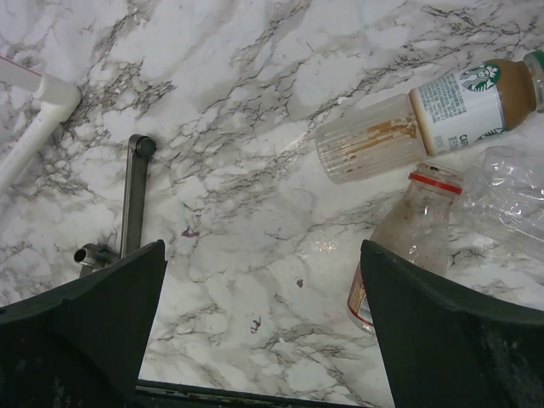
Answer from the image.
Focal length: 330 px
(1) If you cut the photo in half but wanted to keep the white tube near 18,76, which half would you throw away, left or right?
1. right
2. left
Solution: 1.
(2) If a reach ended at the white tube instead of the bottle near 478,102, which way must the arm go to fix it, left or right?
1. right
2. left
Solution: 1.
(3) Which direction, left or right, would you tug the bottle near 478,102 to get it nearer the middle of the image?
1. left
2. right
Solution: 1.
